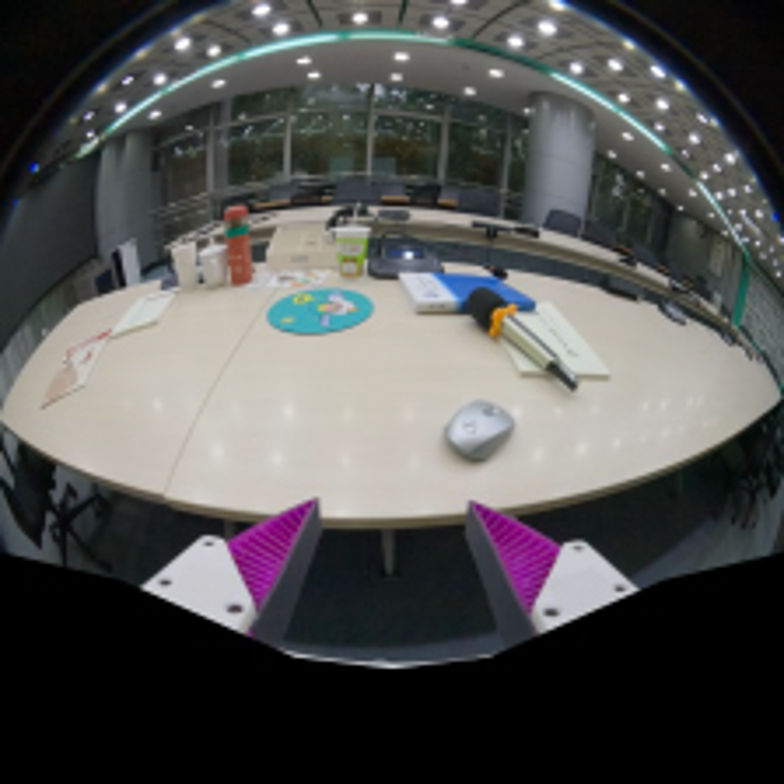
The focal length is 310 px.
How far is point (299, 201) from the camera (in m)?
2.369
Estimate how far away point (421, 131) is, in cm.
379.7
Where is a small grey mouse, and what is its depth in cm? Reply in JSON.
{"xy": [477, 428], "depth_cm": 32.7}
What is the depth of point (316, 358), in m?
0.468
